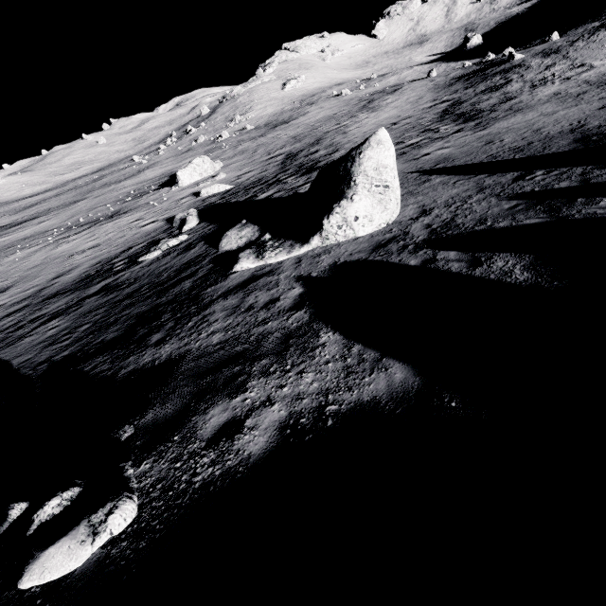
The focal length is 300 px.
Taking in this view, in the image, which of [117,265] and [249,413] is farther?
[117,265]

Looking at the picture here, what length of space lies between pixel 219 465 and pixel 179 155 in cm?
7297

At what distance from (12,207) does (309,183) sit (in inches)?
2769

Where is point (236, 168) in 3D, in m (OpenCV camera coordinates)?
(-8.01, -16.20, 36.38)

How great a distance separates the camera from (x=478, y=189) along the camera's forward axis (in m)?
10.4

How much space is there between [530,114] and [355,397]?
23265 mm

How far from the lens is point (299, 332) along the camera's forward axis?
6.61 m

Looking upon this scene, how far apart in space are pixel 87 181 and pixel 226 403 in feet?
277

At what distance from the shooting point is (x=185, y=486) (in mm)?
4004

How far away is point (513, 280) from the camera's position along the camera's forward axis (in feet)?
19.0

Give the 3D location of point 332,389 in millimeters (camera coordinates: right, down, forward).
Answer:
(483, 1403, 4906)

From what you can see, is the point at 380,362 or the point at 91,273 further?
the point at 91,273

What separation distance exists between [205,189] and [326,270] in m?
23.3

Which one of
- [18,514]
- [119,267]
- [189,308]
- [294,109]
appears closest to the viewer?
[18,514]

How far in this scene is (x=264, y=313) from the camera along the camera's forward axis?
788cm

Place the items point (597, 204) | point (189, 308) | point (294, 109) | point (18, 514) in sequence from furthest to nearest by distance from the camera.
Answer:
point (294, 109), point (189, 308), point (597, 204), point (18, 514)

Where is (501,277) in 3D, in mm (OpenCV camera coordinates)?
(3926, -497, 5996)

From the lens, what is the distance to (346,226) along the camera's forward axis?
9.98 meters

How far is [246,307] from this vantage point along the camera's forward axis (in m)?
8.50

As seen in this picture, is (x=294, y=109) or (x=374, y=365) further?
(x=294, y=109)

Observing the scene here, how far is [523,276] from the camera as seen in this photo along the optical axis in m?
5.82

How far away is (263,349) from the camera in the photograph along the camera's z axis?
21.1ft

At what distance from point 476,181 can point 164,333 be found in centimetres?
1193
